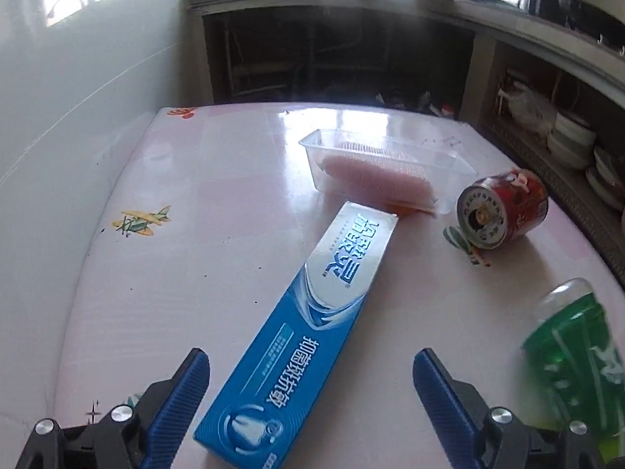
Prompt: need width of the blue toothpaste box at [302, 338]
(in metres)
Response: Just about 0.045 metres.

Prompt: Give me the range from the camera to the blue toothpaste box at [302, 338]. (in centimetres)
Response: It's roughly 16.2 centimetres from the lens.

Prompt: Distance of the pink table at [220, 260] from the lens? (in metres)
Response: Roughly 0.239 metres.

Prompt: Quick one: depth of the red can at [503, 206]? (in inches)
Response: Roughly 8.0 inches.

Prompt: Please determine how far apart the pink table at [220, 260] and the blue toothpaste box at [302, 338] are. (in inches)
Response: Roughly 4.5 inches.

